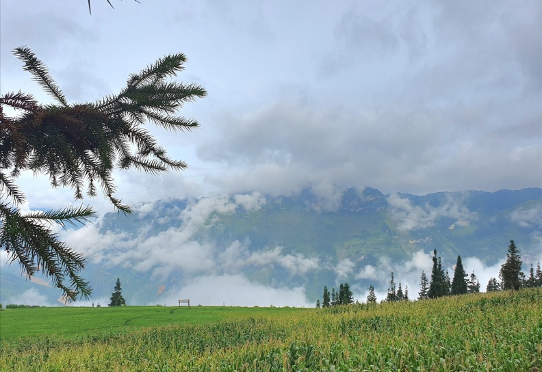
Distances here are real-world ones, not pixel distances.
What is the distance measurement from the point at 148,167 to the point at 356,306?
2895cm

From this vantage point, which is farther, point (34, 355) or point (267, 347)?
point (34, 355)

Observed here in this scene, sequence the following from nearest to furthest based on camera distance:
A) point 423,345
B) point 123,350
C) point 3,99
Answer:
point 3,99
point 423,345
point 123,350

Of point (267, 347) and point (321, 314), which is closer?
point (267, 347)

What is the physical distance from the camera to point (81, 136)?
3.45 metres

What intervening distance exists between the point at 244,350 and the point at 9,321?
41670mm

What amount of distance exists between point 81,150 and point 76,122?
405 mm

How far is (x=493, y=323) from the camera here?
13695 mm

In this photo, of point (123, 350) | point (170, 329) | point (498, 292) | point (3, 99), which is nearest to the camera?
point (3, 99)

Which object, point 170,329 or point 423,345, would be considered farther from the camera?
point 170,329

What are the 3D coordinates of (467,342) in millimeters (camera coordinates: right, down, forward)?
(5334, 4251, 9711)

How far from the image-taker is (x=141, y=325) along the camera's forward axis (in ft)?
106

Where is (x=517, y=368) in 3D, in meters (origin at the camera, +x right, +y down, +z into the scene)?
(5.42, 4.02, 7.86)

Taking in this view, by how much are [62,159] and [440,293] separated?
7191 cm

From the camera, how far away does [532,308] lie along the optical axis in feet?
54.2

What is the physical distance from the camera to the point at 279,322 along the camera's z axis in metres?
22.7

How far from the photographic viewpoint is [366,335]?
14.2 m

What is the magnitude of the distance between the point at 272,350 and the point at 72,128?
31.0ft

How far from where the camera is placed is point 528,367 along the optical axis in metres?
7.74

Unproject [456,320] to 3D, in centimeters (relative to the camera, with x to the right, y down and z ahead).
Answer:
(818, 594, 1582)

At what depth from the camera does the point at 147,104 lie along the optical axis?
345cm

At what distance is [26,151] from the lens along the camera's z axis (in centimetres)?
322

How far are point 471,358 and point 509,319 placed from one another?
24.5 feet
